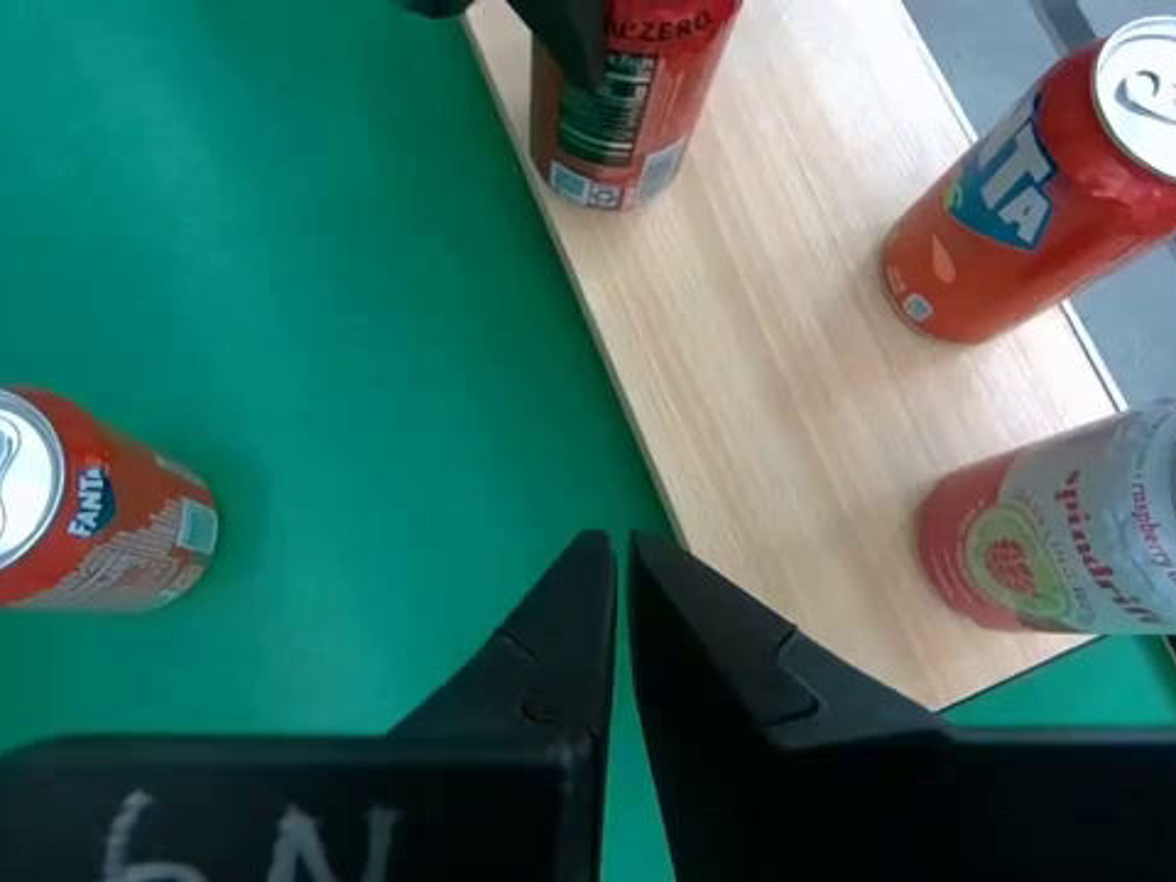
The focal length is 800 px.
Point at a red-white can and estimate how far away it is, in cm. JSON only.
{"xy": [20, 510], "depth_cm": 21.7}
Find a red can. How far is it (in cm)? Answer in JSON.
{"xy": [1120, 150], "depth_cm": 22.0}
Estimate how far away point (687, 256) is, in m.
0.334
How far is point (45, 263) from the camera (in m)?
0.356
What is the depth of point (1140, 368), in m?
1.314
